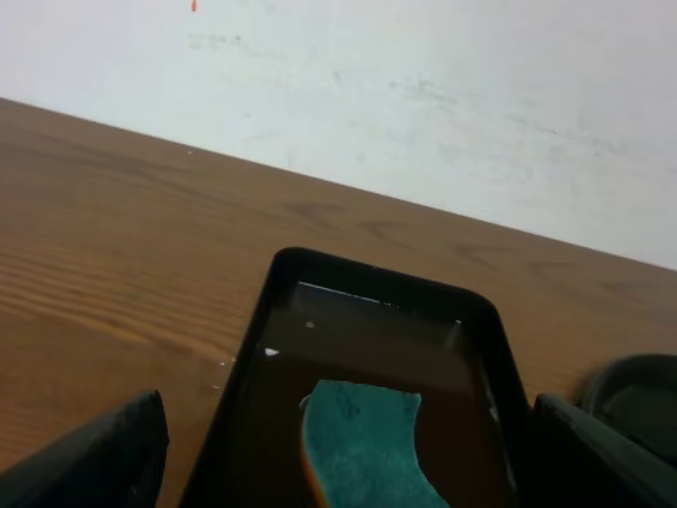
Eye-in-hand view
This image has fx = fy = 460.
So how far away from us is the spot at (112, 218) in this picture?
A. 24.7 centimeters B. 124.3 centimeters C. 42.4 centimeters D. 72.6 centimeters
=> C
What's the camera depth reading for the spot at (610, 329)?
A. 31.5 centimeters B. 20.9 centimeters C. 47.4 centimeters D. 13.9 centimeters
=> C
Estimate depth: the spot at (27, 361).
A. 49.8 centimeters B. 162.7 centimeters C. 27.6 centimeters D. 90.1 centimeters
=> C
Work out how far the spot at (27, 361) is from the spot at (371, 155).
A. 43.6 centimeters B. 69.6 centimeters
=> A
What's farther from the viewpoint: the spot at (243, 325) or the spot at (371, 155)?
A. the spot at (371, 155) B. the spot at (243, 325)
=> A
Distance, the spot at (243, 325) to the spot at (112, 218)?
A. 7.6 centimeters B. 11.7 centimeters C. 5.0 centimeters D. 17.9 centimeters
=> D
